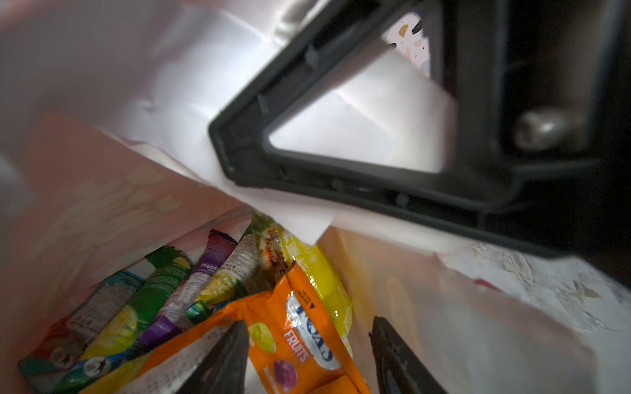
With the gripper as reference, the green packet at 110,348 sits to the left.
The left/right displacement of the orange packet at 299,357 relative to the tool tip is 5 millimetres to the left.
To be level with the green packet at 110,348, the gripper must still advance 20 millimetres.
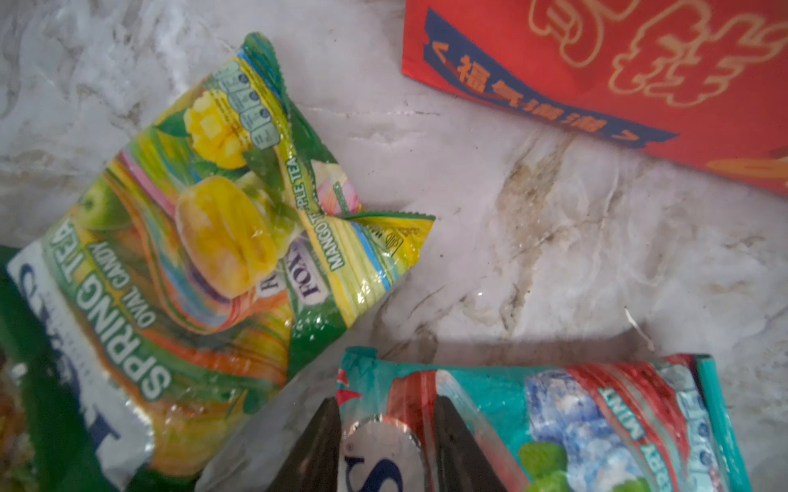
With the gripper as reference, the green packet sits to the left.
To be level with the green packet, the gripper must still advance 32 millimetres.
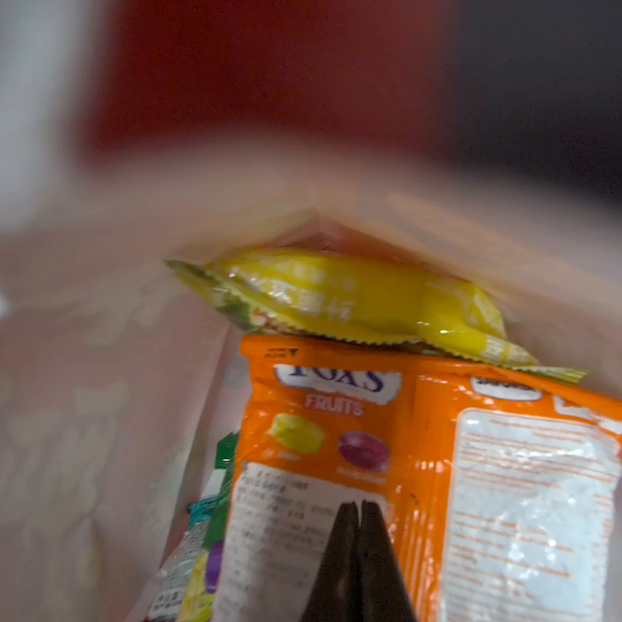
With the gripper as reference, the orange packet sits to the right.
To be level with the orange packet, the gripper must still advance 34 millimetres.
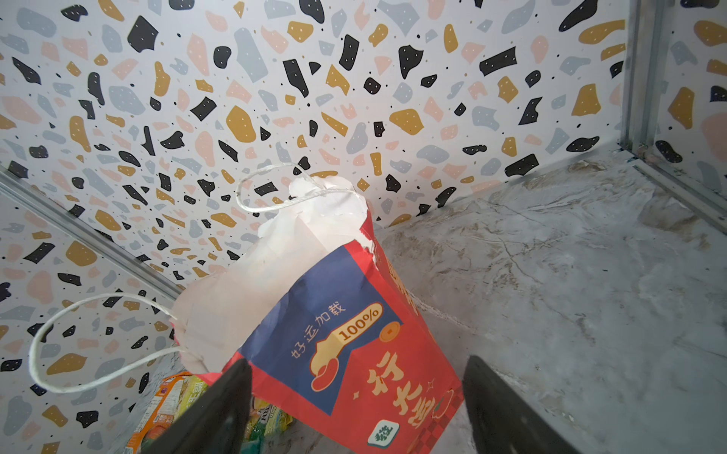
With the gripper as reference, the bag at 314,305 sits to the left.
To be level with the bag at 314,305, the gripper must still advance 72 millimetres.
